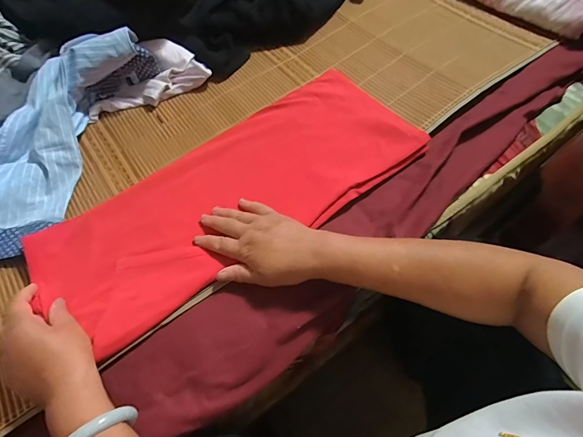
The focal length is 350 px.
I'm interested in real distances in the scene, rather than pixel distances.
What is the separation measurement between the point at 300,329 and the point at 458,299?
0.179 metres

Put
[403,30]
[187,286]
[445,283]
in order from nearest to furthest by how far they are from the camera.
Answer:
[445,283] → [187,286] → [403,30]

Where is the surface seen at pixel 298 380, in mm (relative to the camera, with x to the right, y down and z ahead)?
(11, 257, 557)

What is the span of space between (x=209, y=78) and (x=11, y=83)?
0.307 metres

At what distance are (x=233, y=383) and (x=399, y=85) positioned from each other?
51.6 cm

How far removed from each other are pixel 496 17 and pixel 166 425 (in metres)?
0.827

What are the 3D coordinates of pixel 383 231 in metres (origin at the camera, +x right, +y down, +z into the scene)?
(0.124, 0.017, 0.472)

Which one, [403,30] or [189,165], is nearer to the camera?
[189,165]

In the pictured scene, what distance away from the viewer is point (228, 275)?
42.6 centimetres

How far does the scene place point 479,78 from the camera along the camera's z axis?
1.894 ft

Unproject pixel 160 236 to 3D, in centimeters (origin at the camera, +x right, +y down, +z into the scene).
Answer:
(-18.0, 2.4, 48.0)

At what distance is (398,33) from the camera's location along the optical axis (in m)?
0.654

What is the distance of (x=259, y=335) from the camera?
16.60 inches

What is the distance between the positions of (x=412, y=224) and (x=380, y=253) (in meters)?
0.123

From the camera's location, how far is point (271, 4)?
0.620 metres

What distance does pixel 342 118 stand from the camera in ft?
1.820

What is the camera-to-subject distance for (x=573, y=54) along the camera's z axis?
1.927 ft

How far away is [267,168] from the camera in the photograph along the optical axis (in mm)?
533

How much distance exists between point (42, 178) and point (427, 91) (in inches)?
23.91

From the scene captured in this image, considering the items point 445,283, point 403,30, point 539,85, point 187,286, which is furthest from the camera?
point 403,30

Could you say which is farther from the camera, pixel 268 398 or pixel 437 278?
pixel 268 398

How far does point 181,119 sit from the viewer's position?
59.0 cm

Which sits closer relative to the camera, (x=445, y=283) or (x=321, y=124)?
(x=445, y=283)
